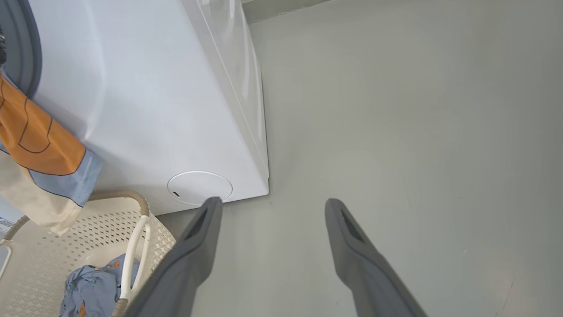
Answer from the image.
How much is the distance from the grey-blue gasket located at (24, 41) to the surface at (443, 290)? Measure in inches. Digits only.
21.5
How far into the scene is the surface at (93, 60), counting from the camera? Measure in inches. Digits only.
9.6
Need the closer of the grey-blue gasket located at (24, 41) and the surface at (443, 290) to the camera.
grey-blue gasket located at (24, 41)
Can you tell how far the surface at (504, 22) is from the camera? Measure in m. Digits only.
0.622
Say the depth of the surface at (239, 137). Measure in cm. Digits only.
33.6
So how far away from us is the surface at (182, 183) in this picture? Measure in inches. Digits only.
15.9
